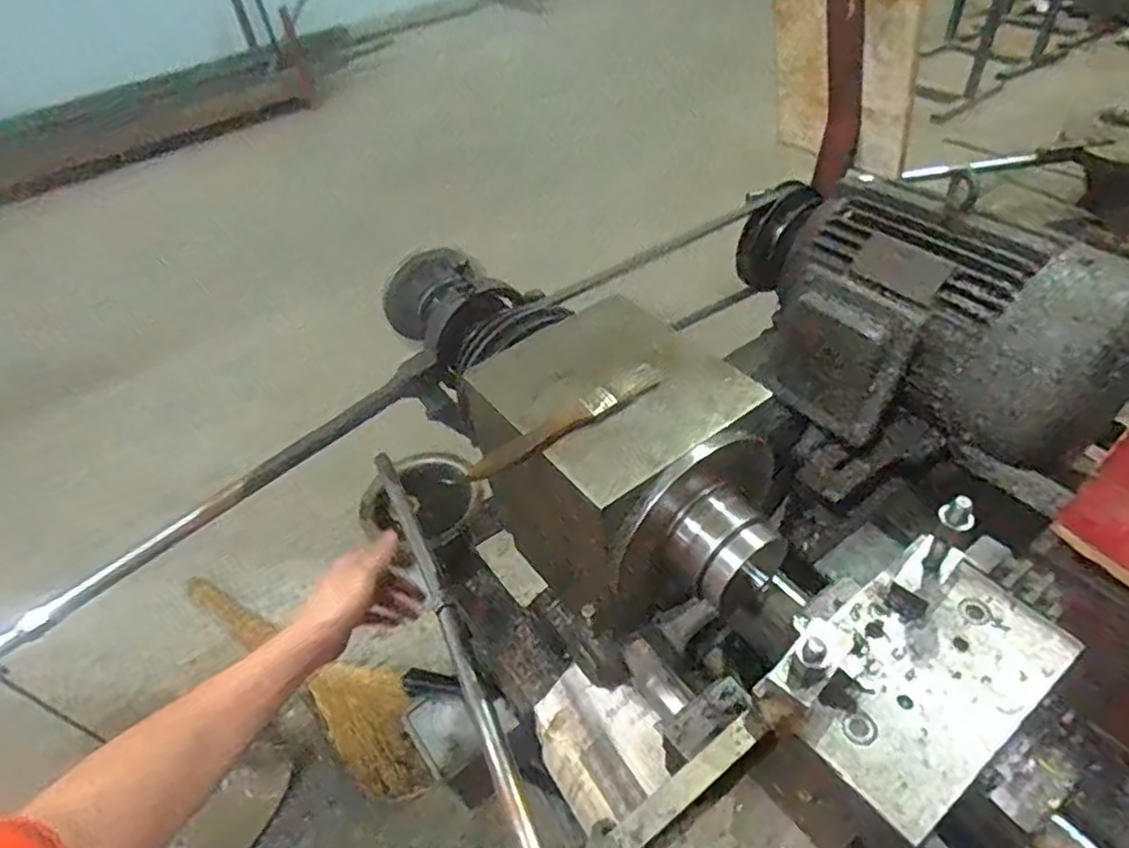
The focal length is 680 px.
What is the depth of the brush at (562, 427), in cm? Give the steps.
Edge pixels: (464, 476), (658, 372)
Physical span parallel to the image plane ≈ 14.9 cm
Span in pixels = √((658 − 464)² + (476 − 372)²) = 220 px
Distance from the camera = focal length × physical span / span in pixels = 680 × 14.9 / 220 = 46.1 cm
